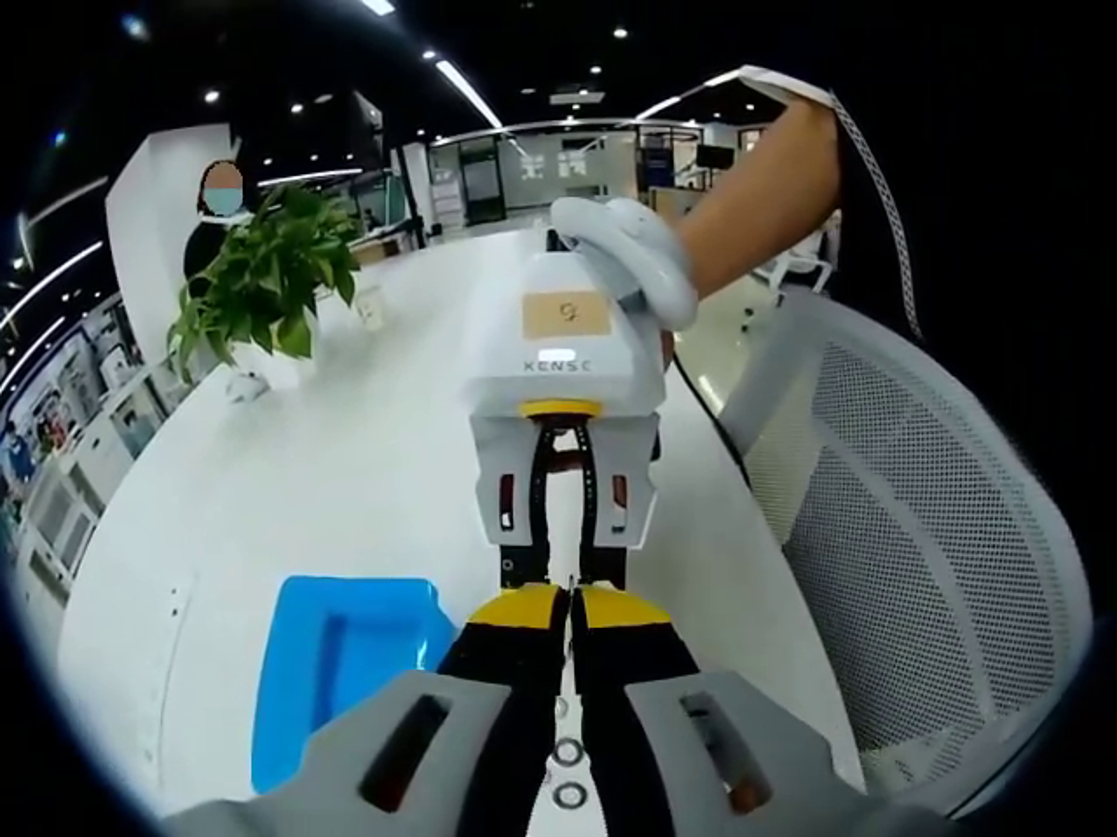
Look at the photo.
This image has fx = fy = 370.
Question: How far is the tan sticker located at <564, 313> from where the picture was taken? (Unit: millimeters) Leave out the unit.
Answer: 103

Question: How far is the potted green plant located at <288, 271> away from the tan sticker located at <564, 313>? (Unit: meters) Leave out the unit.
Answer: 0.492

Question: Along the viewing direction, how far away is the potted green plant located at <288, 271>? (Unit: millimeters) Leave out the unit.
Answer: 367

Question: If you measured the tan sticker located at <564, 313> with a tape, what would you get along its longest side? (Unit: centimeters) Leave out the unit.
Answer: 2.4

